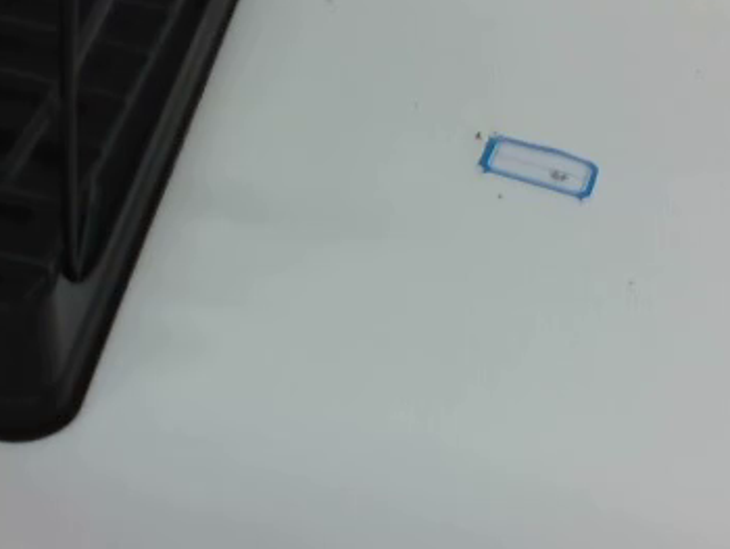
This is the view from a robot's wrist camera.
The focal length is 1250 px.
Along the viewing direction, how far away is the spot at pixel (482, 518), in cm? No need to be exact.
29 centimetres

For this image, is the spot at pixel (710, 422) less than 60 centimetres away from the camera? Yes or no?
yes

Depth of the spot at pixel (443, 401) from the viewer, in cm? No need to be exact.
31 centimetres

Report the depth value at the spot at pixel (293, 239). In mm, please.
347 millimetres

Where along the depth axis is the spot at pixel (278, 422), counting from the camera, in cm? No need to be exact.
30 centimetres

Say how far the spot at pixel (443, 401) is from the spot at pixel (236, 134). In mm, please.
111 millimetres

